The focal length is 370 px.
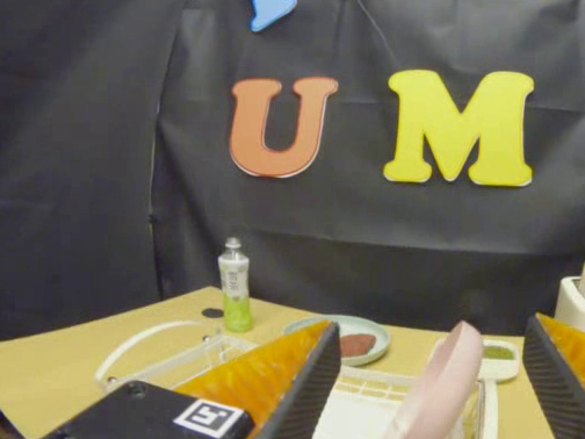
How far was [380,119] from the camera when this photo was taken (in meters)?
0.853

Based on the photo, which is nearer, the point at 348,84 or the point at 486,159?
the point at 486,159

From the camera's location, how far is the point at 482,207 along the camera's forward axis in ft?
2.493

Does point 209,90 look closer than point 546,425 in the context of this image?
No

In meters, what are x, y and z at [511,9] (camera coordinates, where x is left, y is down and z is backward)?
(-0.503, -0.611, -0.677)

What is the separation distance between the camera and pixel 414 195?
0.829m

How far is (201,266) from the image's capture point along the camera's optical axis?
1117 millimetres

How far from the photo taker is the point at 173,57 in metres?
1.082

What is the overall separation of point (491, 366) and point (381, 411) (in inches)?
9.13

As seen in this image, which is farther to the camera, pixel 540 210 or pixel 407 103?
pixel 407 103

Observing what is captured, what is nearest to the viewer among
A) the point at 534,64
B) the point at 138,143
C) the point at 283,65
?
the point at 534,64

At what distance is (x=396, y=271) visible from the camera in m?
0.859

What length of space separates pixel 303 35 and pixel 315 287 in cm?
77.2

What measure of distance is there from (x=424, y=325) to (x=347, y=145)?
53.6cm

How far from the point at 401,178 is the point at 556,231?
392 mm

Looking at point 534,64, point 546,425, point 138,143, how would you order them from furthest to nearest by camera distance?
point 138,143 > point 534,64 > point 546,425

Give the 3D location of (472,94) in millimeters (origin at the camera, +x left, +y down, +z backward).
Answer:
(-406, -336, -751)

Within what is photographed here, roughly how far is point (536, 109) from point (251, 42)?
0.829 meters

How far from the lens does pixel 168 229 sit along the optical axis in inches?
44.19

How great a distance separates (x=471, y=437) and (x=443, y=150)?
0.689 metres

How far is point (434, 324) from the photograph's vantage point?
824 mm

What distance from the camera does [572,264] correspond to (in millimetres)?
668

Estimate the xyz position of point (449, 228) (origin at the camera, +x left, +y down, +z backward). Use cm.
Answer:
(-35.3, 2.7, -79.6)
